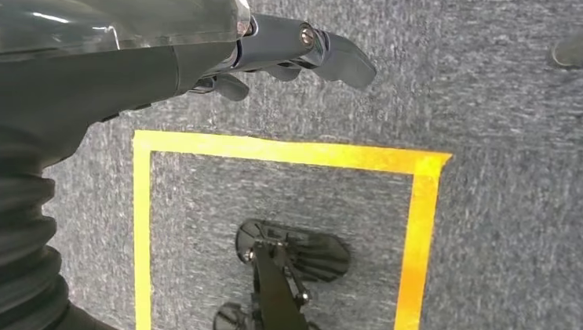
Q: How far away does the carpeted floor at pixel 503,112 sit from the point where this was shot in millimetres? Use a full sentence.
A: The z-distance from the camera to the carpeted floor at pixel 503,112 is 223 millimeters.
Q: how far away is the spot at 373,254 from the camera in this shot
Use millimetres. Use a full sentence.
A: From the viewpoint of this photo, the spot at 373,254 is 257 millimeters away.
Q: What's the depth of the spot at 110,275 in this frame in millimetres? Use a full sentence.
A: Relative to the camera, the spot at 110,275 sits at a depth of 305 millimeters.
